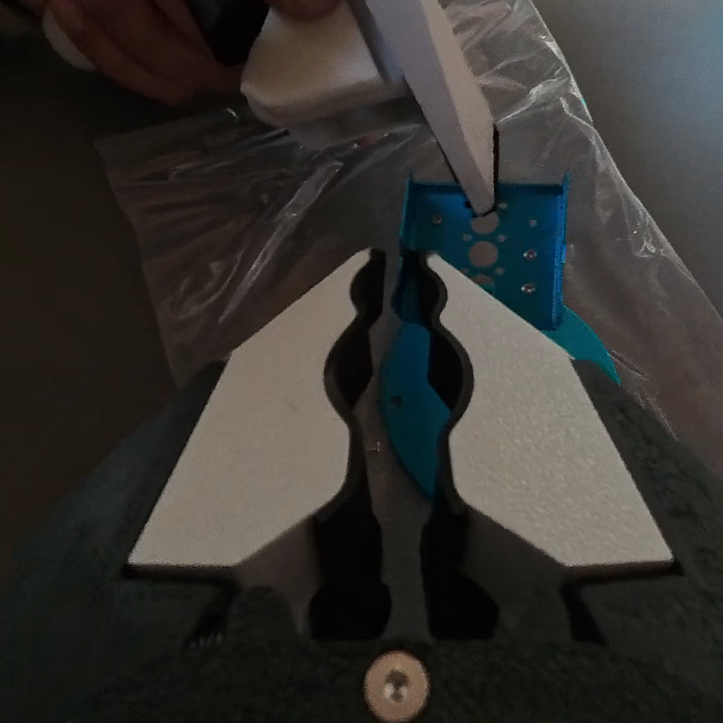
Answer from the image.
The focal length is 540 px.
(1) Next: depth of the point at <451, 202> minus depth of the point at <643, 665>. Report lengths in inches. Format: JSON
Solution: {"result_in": 3.8}
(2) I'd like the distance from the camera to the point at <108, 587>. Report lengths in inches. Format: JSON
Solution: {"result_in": 2.6}
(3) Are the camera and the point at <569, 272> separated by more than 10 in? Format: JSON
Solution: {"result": false}
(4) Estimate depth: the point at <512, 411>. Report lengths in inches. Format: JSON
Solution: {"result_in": 3.3}
